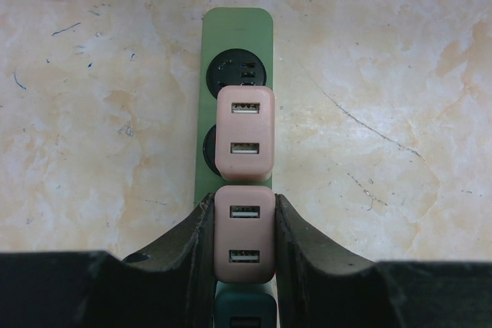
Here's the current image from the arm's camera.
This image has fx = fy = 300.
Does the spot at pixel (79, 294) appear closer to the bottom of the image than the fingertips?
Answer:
Yes.
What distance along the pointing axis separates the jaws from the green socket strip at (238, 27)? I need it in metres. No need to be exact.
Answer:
Roughly 0.11 metres ahead of the tips.
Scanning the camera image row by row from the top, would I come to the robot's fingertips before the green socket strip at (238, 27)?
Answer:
No.
